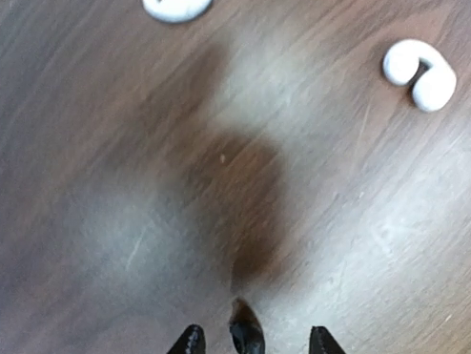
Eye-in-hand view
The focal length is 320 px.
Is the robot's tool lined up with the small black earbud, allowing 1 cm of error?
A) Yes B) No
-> B) No
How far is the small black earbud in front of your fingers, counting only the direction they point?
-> 1.6 cm.
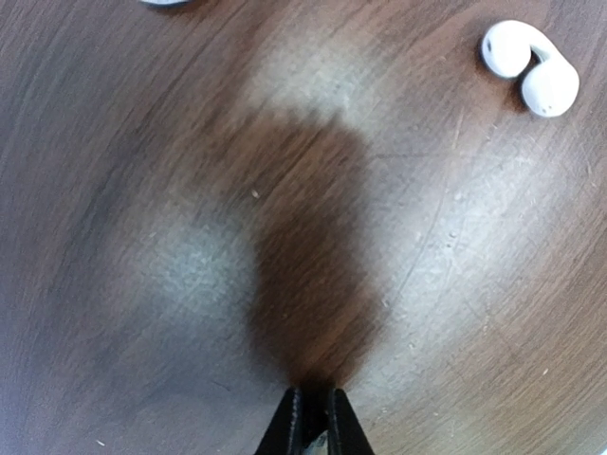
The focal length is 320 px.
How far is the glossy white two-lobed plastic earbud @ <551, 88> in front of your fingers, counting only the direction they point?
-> 0.6 cm.
